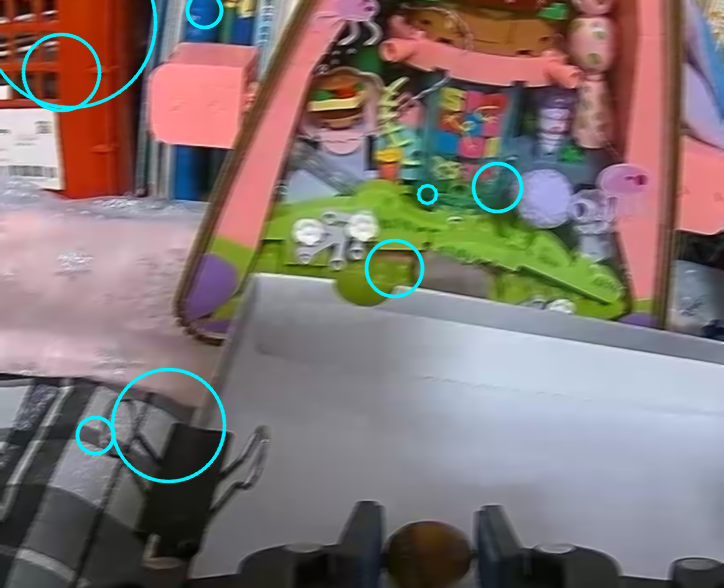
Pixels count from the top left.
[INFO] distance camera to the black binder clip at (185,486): 14.0 cm
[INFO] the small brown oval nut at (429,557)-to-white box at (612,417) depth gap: 6.3 cm
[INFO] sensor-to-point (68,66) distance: 26.6 cm
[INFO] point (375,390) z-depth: 21.8 cm
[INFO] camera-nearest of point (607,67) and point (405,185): point (607,67)
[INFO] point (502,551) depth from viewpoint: 10.2 cm
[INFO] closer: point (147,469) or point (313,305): point (147,469)
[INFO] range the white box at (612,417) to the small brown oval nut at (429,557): 9.9 cm
